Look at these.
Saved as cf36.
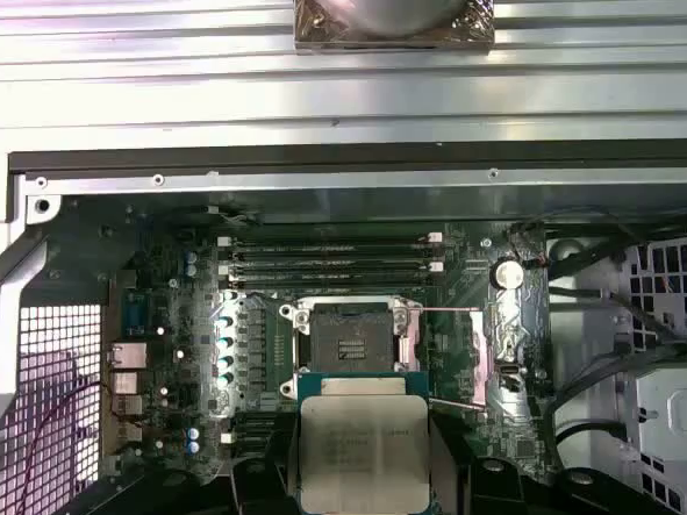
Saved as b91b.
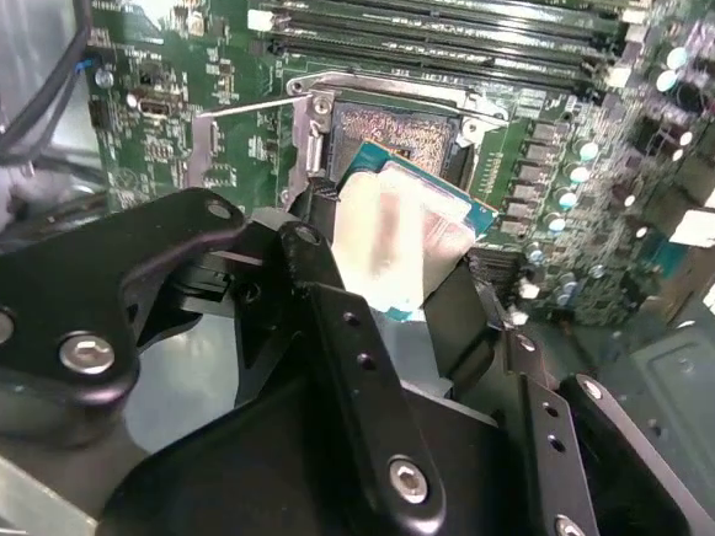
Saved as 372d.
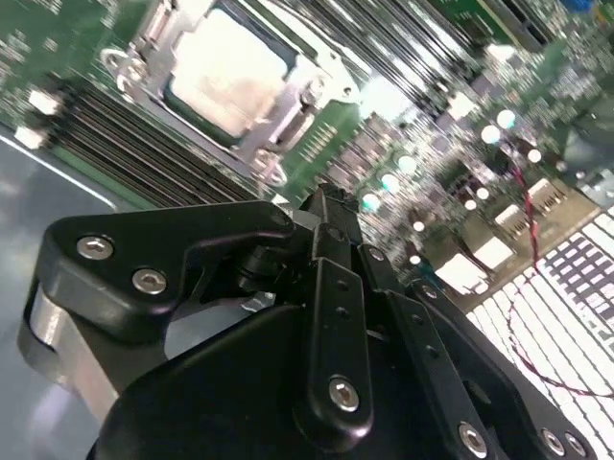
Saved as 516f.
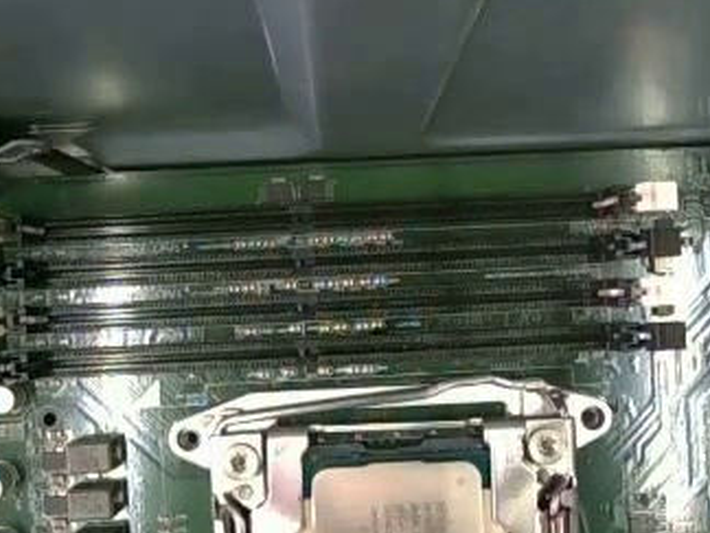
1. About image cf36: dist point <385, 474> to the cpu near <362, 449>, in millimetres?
11 millimeters.
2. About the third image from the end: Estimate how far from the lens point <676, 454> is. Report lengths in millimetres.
209 millimeters.
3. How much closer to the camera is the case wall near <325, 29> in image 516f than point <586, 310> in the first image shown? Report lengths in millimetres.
229 millimeters.
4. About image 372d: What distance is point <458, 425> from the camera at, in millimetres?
66 millimeters.
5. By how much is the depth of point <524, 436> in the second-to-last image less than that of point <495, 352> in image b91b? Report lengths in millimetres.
39 millimeters.
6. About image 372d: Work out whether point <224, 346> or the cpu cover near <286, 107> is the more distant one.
The cpu cover near <286, 107>.
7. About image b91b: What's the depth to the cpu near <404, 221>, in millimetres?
141 millimeters.
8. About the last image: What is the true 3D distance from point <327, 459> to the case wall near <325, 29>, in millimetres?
108 millimeters.
